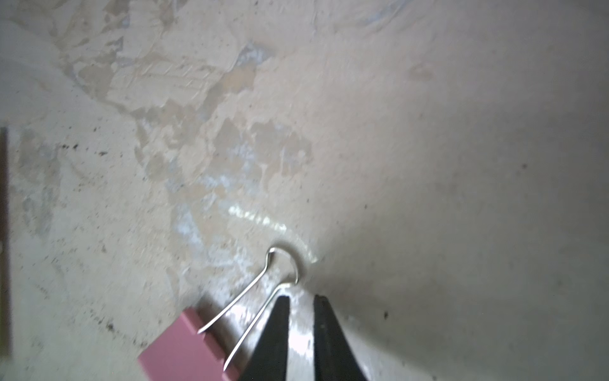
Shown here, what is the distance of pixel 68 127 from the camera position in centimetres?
17.3

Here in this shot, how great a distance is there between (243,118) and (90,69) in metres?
0.146

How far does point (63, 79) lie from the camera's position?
17.6 cm

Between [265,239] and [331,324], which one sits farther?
[265,239]

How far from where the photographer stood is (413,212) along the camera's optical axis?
0.303 ft

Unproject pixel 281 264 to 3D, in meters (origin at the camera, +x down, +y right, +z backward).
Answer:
(0.037, -0.010, -0.112)

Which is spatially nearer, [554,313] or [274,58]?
[554,313]

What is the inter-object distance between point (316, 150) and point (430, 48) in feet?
0.206

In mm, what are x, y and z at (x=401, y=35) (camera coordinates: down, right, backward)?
(-63, 44, -94)

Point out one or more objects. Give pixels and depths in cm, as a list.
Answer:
- pink clip (184,349): 12.3 cm

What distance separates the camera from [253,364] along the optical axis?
0.061 m

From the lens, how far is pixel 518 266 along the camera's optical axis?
0.265 feet

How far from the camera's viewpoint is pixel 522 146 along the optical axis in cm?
8.0

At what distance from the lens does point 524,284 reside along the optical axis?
0.080 meters

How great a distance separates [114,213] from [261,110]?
13.3cm

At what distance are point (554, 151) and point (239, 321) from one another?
0.157 meters

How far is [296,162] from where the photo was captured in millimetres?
110

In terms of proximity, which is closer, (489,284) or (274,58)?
(489,284)
